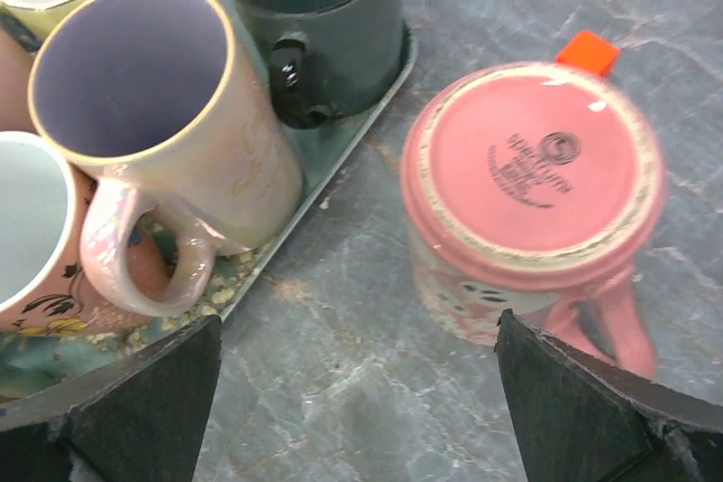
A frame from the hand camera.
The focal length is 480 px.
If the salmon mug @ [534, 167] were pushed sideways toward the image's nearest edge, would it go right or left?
right
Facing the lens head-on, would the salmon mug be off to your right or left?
left
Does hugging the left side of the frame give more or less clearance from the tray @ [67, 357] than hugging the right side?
less
